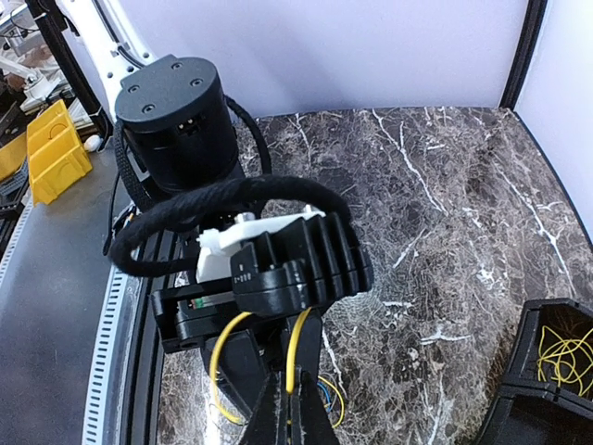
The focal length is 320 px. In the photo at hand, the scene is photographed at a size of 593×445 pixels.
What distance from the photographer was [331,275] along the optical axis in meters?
0.08

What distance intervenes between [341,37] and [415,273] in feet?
1.51

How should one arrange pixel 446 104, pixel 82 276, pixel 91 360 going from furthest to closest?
pixel 446 104, pixel 82 276, pixel 91 360

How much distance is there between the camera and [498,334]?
34.3 centimetres

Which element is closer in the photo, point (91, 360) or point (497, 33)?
point (91, 360)

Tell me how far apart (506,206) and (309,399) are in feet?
1.75

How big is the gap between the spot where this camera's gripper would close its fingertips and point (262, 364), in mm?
49

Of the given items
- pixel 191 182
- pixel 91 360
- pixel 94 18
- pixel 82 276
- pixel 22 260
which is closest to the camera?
pixel 191 182

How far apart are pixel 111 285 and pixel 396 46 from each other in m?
0.69

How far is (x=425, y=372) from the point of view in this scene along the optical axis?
33.7 centimetres

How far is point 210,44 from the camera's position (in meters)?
0.56

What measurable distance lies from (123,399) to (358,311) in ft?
1.14

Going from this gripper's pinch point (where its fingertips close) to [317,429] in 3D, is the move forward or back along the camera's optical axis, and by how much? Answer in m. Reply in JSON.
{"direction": "back", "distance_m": 0.038}

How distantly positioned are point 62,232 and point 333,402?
23.29 inches

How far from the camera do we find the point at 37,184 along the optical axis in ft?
1.78

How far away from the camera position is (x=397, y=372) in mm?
344

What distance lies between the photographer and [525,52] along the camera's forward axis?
1.622ft

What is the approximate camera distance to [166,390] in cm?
36.1

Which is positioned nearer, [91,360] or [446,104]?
[91,360]

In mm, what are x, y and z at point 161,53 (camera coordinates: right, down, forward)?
(-264, -356, 564)

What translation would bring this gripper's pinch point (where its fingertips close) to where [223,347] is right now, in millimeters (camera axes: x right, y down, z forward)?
(-31, 6, 46)

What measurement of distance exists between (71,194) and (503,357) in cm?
85.4

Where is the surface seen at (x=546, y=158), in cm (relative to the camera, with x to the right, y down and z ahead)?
(54.4, -13.7, 50.6)

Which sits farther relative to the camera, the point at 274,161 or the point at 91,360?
the point at 274,161

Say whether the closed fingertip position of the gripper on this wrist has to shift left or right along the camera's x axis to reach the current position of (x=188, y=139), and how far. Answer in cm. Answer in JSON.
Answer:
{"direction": "left", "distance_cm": 4.9}

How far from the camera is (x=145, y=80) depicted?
15.4 centimetres

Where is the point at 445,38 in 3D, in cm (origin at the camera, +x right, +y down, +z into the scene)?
(32.6, -38.3, 52.7)
